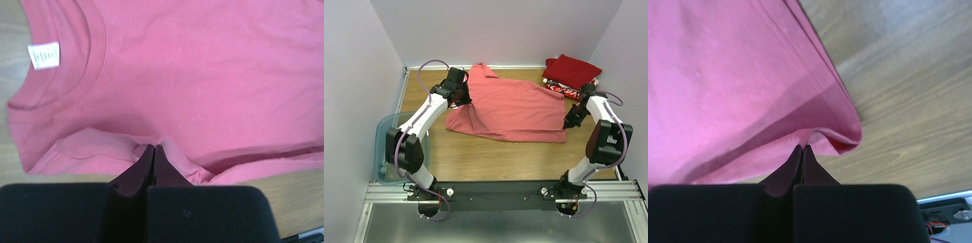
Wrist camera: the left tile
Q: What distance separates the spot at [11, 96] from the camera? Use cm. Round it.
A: 24 cm
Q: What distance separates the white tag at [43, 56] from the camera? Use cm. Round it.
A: 24 cm
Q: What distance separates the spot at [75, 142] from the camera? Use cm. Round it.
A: 26 cm
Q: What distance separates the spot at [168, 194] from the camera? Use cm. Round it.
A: 3 cm
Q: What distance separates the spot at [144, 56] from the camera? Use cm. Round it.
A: 28 cm
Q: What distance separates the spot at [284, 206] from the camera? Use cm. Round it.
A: 46 cm
